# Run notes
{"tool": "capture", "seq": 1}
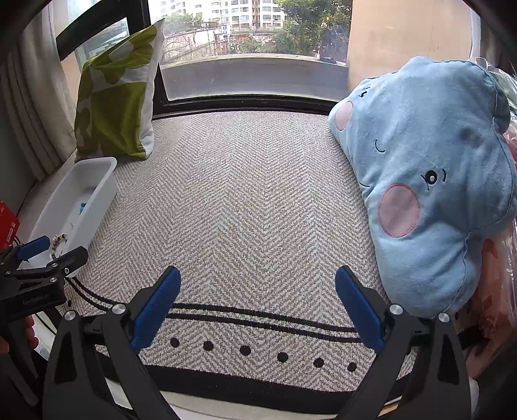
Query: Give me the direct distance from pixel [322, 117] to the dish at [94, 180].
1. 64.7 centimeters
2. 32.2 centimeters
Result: 1. 64.7 centimeters
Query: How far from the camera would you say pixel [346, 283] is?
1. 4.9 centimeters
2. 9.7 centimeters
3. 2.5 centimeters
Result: 2. 9.7 centimeters
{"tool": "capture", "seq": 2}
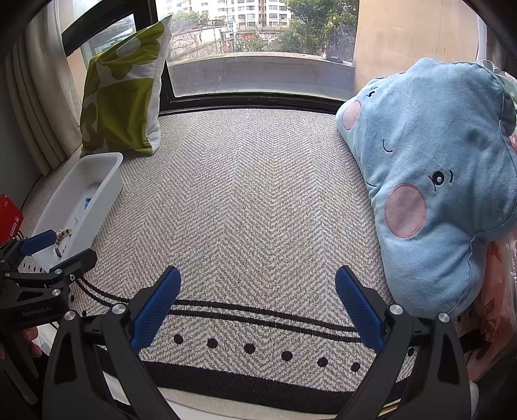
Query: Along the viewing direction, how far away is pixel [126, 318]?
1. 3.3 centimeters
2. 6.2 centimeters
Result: 2. 6.2 centimeters
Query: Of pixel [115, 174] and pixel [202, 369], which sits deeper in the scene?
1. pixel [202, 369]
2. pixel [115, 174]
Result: 2. pixel [115, 174]
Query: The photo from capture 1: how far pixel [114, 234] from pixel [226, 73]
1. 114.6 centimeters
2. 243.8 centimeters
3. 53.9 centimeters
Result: 3. 53.9 centimeters
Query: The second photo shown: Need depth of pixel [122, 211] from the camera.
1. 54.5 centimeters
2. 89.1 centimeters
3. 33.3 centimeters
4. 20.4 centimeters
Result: 3. 33.3 centimeters
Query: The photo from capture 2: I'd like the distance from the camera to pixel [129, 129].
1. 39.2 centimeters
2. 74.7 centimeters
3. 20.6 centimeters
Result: 1. 39.2 centimeters
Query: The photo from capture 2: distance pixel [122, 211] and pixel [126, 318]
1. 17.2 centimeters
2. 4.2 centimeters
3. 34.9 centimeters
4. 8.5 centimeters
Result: 3. 34.9 centimeters
